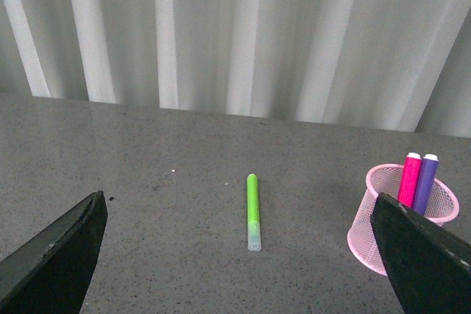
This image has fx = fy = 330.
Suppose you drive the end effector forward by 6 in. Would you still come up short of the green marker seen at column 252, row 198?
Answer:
Yes.
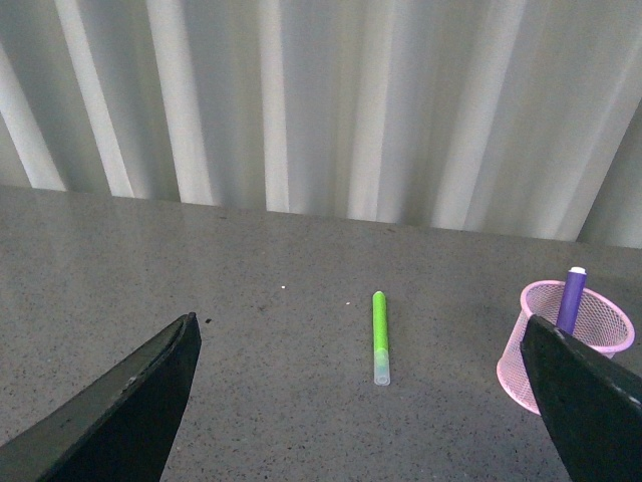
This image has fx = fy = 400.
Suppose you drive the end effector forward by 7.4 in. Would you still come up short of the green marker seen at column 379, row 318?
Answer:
Yes.
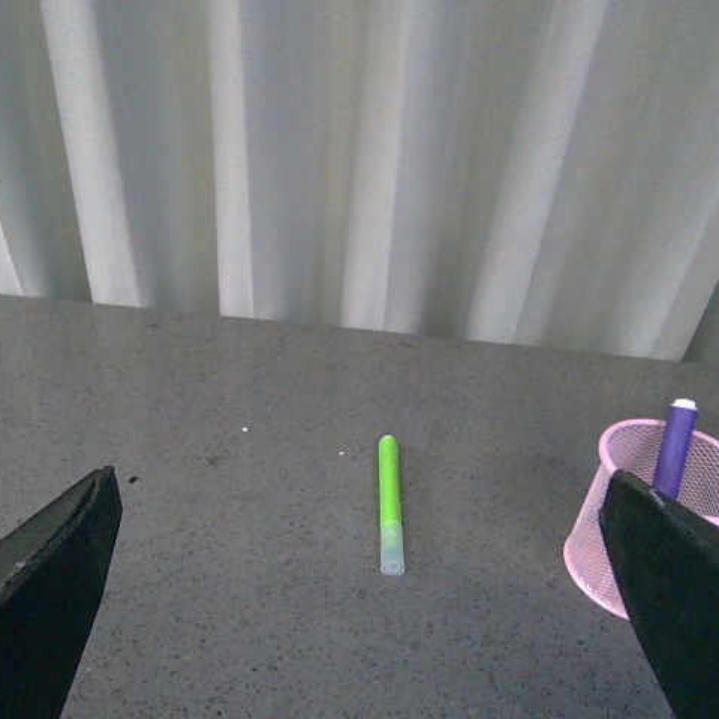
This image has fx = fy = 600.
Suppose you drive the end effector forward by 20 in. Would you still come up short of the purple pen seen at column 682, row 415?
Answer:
No.
